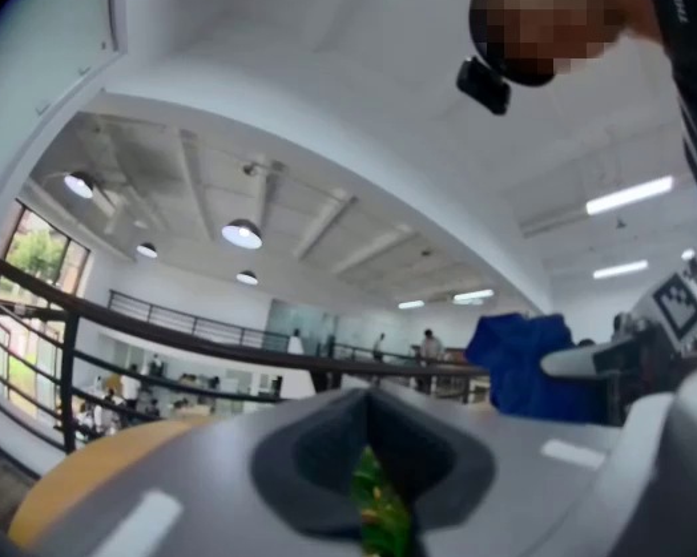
Q1. For this photo, is pixel [502, 149] or pixel [361, 156] closer to the camera?
A1. pixel [361, 156]

Q2. Find the distance between pixel [442, 329] and the camera. Use m.
A2. 6.30

Q3. please estimate depth for pixel [334, 307]
Use m.
A3. 7.40

Q4. Which is nearest the camera out of pixel [546, 265] and pixel [516, 169]?
A4. pixel [516, 169]

Q5. Tell me the distance from the camera to pixel [355, 229]. Use m.
A5. 4.81

Q6. How far off is pixel [502, 149] from pixel [442, 329]? Use m.
A6. 5.67

